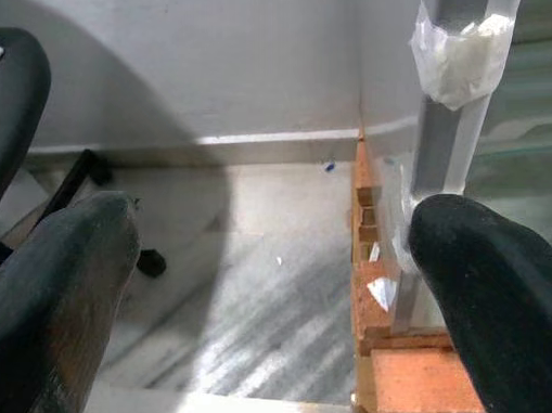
[request] Give me the range from the camera to the spot at (524, 150). Use centimeters. Tell me briefly.
[reply] About 36.5 centimeters from the camera.
[request] Give me the range from the camera to the marble floor at (248, 287). Use centimeters. Tell me briefly.
[reply] About 84.5 centimeters from the camera.
[request] Give me the range from the camera to the spot at (533, 63). Use centimeters. Tell me briefly.
[reply] About 37.6 centimeters from the camera.
[request] Give me the range from the camera to the spot at (204, 105). Use centimeters. Tell me briefly.
[reply] About 85.1 centimeters from the camera.
[request] Give me the range from the camera to the spot at (478, 257). Use centimeters. Tell me briefly.
[reply] About 7.5 centimeters from the camera.
[request] Give me the range from the camera to the spot at (446, 73). Use centimeters. Tell me briefly.
[reply] About 18.8 centimeters from the camera.
